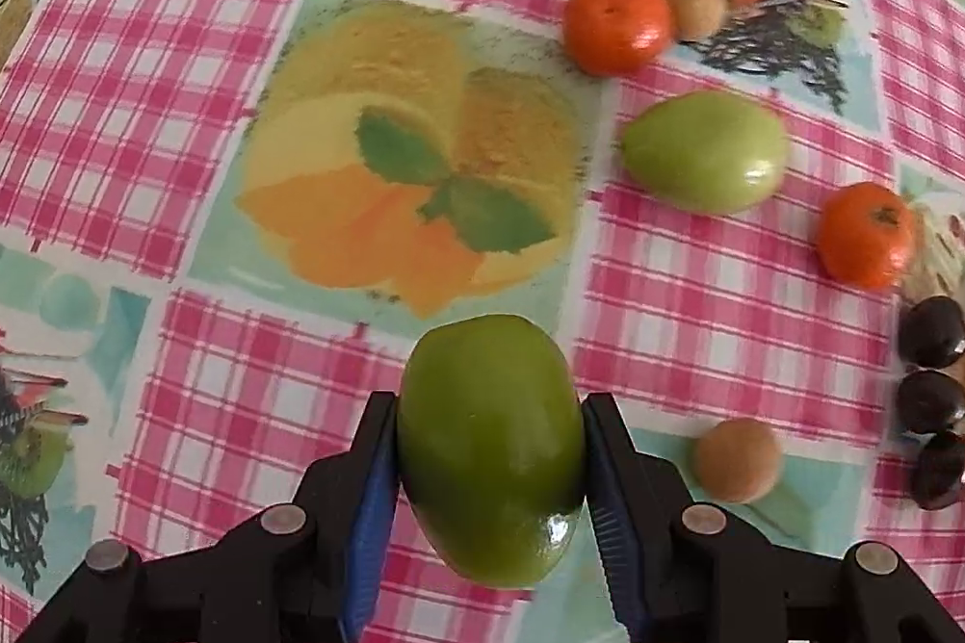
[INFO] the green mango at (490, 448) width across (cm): 3.4
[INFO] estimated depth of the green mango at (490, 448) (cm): 9.6
